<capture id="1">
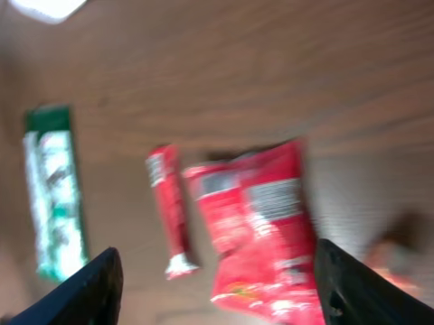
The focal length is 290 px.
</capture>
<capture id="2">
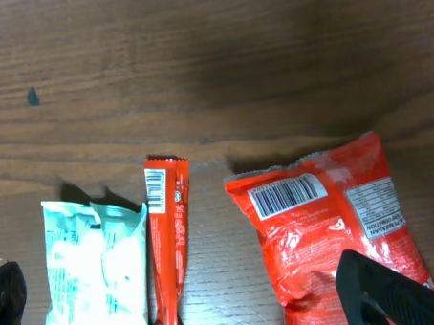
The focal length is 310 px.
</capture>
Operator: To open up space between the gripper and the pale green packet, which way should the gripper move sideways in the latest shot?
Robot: right
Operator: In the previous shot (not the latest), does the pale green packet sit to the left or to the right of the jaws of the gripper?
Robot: left
